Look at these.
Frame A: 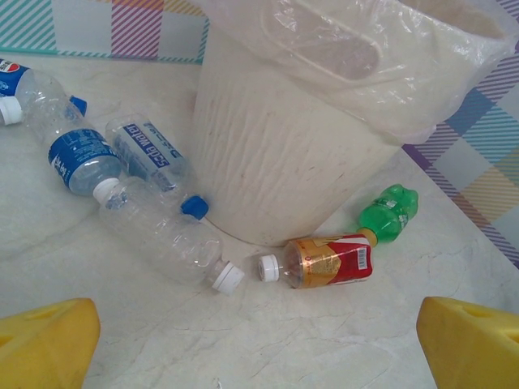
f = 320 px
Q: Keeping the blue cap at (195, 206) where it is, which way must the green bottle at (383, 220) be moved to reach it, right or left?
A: Left
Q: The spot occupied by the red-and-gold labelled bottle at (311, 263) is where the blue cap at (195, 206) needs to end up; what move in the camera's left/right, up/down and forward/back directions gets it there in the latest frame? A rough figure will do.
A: 13 cm right / 6 cm down / 1 cm back
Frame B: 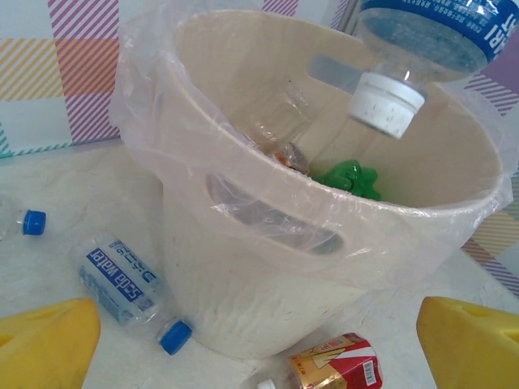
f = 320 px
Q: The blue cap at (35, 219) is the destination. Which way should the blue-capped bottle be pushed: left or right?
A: Left
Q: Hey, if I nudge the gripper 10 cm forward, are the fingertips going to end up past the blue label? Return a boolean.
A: False
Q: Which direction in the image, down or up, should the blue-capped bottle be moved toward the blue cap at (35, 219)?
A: Up
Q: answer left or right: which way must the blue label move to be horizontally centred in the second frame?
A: Right
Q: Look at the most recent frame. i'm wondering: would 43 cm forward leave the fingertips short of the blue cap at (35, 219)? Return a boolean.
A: False
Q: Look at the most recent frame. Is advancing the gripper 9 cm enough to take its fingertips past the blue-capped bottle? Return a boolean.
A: False
